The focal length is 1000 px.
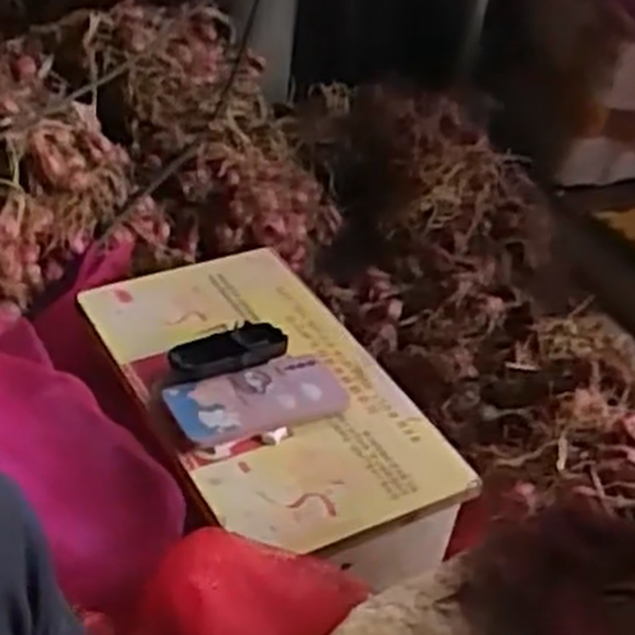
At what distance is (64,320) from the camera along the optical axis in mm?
1049

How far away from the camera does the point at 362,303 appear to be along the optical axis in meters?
1.279

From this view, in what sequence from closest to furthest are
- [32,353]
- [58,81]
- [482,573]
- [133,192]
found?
[482,573]
[32,353]
[133,192]
[58,81]

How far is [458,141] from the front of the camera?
1.495 m

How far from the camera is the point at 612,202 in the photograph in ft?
6.078

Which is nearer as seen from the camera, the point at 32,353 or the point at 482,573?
the point at 482,573

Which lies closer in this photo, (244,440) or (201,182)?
(244,440)

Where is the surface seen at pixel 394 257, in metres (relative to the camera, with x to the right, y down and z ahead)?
(0.103, -0.079, 1.410)

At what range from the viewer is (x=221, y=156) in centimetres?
130.1

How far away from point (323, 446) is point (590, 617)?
0.366 meters

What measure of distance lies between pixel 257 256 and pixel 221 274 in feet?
0.171

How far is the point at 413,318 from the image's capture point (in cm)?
121.9

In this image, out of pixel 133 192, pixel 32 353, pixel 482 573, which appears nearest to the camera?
pixel 482 573

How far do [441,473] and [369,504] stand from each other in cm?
8.1

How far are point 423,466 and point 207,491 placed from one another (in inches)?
8.02

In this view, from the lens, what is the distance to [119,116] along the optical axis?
4.498ft

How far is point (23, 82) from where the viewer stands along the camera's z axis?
4.424ft

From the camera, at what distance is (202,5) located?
1.471 meters

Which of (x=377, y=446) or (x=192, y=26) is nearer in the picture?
(x=377, y=446)

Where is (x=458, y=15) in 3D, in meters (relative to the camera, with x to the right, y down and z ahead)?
(0.217, -0.470, 1.665)

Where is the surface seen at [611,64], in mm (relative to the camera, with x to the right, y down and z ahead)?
(465, -397, 1697)

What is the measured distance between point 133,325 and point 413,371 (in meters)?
0.349

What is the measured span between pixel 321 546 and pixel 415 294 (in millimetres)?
555
